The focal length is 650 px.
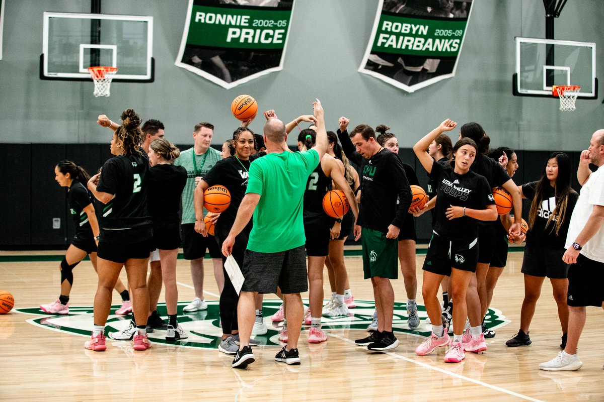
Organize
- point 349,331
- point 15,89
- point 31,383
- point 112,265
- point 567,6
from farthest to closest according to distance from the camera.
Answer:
point 567,6, point 15,89, point 349,331, point 112,265, point 31,383

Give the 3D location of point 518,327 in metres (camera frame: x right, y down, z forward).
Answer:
(2.30, 1.35, 6.95)

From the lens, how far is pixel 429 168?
18.7 ft

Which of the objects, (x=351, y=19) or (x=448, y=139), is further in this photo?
(x=351, y=19)

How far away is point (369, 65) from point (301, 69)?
1670 millimetres

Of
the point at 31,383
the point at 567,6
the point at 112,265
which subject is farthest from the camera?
the point at 567,6

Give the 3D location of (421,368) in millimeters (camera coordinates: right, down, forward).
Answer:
(969, 1362, 5305)

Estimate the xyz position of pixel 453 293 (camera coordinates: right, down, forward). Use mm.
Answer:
(1275, 779, 5496)

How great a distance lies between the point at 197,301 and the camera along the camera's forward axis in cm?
769

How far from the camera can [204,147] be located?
741cm

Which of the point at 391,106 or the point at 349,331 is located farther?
the point at 391,106

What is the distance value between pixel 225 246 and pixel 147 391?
1.23m

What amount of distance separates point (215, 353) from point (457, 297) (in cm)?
217

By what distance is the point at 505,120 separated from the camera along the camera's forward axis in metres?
16.7

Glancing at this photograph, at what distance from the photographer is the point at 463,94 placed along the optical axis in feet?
53.8

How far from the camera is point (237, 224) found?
5.14 m

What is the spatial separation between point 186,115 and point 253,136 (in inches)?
348

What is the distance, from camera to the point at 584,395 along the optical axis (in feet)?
15.0

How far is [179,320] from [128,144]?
2.29 meters

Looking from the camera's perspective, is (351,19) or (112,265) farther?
(351,19)

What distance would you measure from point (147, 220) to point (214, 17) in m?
9.48

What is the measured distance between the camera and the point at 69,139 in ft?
46.6

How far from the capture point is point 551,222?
5.88 metres
